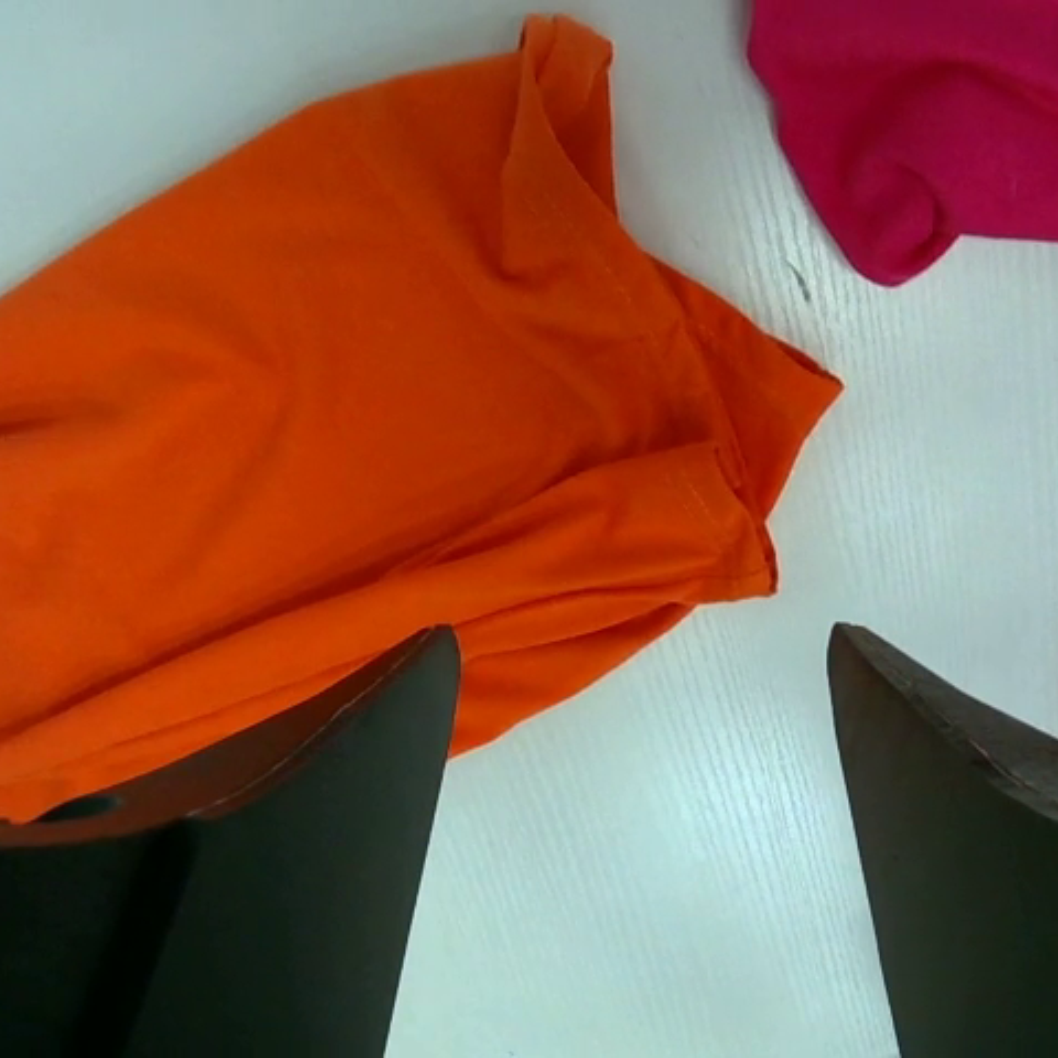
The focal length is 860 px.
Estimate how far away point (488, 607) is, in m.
0.30
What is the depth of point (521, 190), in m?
0.25
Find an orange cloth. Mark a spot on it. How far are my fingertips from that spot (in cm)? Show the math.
Where the fingertips would meet: pixel (640, 641), depth ≈ 14.9 cm
Orange cloth: pixel (373, 386), depth ≈ 28.6 cm
Forward = object depth - fingertip depth = 28.6 - 14.9 = 13.7 cm
Right of the fingertips ≈ -9.0 cm
Down from the fingertips ≈ -6.9 cm
Distance = √(forward² + right² + down²) = √(13.7² + (-9.0)² + (-6.9)²) = 17.8 cm
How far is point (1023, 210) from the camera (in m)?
0.25
